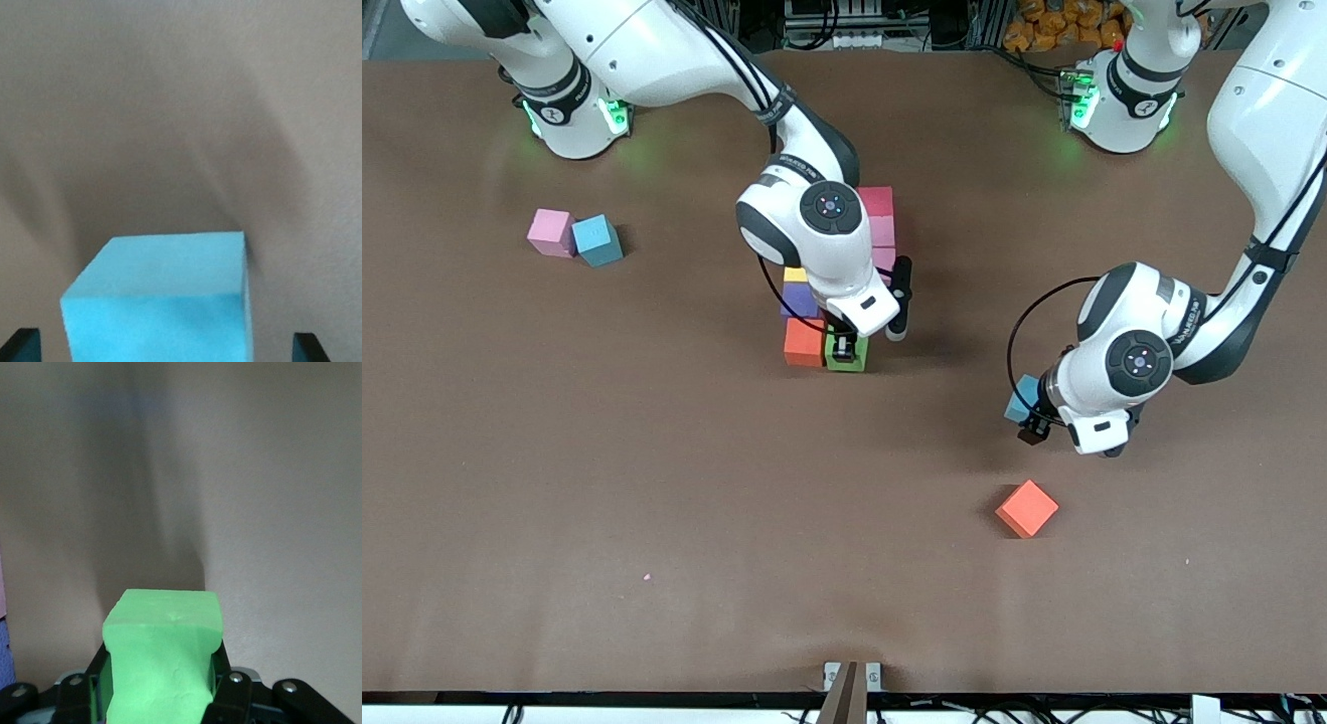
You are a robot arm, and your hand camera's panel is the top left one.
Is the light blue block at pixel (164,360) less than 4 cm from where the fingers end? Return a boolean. True
